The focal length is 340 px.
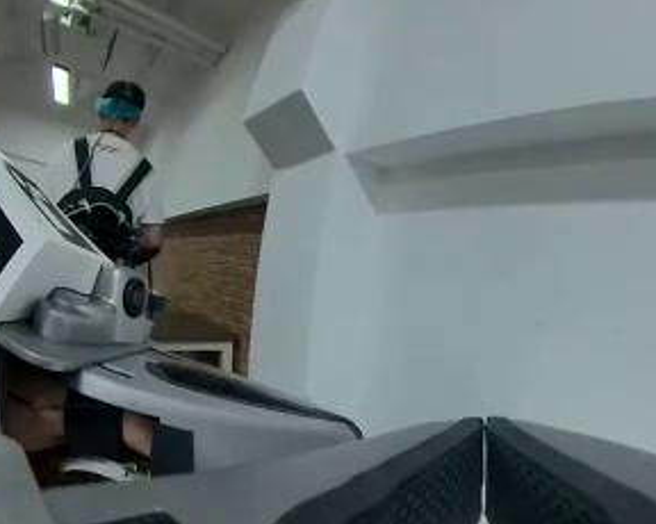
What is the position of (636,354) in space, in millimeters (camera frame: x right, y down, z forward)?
(578, 200, 474)

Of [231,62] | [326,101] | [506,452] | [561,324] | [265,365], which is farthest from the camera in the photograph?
[231,62]

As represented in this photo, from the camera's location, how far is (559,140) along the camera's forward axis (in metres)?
0.641

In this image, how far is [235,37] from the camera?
289.7cm

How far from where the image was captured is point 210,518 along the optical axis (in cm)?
6.2

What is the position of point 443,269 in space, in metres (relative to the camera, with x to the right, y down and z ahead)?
(0.306, 0.024, 0.909)

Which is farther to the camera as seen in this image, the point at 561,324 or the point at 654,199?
the point at 561,324

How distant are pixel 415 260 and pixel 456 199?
220mm

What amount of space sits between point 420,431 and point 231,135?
7.743 feet

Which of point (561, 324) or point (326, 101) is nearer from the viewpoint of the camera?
point (561, 324)

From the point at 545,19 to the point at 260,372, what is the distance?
137.2 centimetres

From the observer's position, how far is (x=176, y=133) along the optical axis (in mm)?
3758

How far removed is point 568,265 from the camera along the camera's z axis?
24.30 inches

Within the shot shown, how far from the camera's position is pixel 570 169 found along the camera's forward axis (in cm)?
63.0

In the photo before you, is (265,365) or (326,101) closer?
(326,101)

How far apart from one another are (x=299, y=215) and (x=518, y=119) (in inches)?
30.06

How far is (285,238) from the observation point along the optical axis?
1241 millimetres

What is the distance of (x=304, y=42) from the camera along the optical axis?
108.5 centimetres

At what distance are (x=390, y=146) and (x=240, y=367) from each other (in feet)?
4.949

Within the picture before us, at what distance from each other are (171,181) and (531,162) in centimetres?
335.4

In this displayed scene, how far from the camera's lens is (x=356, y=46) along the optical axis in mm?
1080

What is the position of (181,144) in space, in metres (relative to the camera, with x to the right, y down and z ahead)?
(-1.449, -1.068, 3.401)

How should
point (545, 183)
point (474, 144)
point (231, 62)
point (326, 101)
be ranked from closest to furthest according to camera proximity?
point (545, 183)
point (474, 144)
point (326, 101)
point (231, 62)
